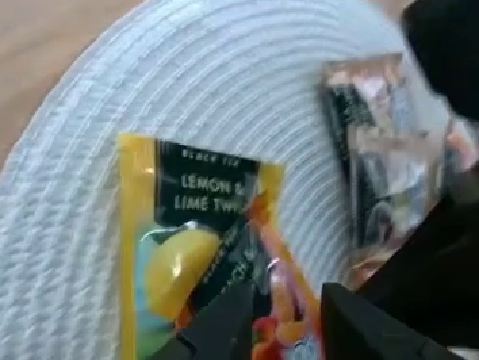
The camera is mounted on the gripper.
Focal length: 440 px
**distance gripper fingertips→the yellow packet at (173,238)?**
4.6 centimeters

